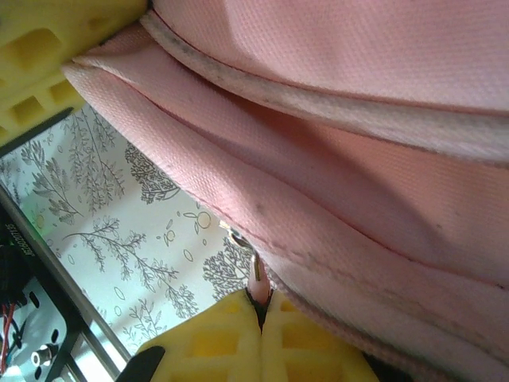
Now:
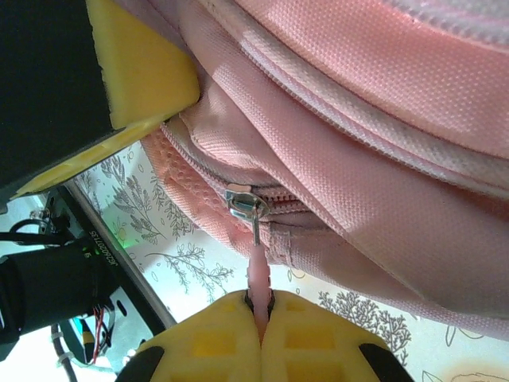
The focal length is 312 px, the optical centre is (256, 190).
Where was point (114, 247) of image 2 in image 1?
[32, 238]
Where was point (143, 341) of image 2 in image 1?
[56, 332]
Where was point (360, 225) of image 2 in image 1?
moved
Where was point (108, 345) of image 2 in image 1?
[18, 347]
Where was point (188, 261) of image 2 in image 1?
[103, 235]
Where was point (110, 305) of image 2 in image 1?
[22, 300]
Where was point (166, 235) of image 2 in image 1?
[83, 212]
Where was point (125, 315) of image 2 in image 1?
[37, 307]
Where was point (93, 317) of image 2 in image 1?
[3, 319]
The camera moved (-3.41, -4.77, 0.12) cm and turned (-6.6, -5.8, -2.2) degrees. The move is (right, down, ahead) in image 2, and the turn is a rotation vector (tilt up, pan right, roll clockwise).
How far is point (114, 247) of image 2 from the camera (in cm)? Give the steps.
Same point in image 1: (32, 238)
Lens distortion: small
Without the rotation = (32, 238) rotated by (6.6, 5.8, 2.2) degrees = (78, 192)
Disparity in y = 192 − 247 = -55 px
Pixels from centre = 192 − 190 = 2 px
Depth = (focal length × move down − pixels from centre × move ahead) / disparity = (312 × (-4.77) − 2 × 0.12) / (-55) = (-1488.24 − 0.24) / (-55) = -1488.48 / (-55) = 27.1 cm
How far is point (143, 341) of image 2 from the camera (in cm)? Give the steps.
Same point in image 1: (56, 332)
Lens distortion: small
Without the rotation = (56, 332) rotated by (6.6, 5.8, 2.2) degrees = (101, 278)
Disparity in y = 278 − 341 = -63 px
Pixels from centre = 278 − 190 = 88 px
Depth = (focal length × move down − pixels from centre × move ahead) / disparity = (312 × (-4.77) − 88 × 0.12) / (-63) = (-1488.24 − 10.56) / (-63) = -1498.8 / (-63) = 23.8 cm
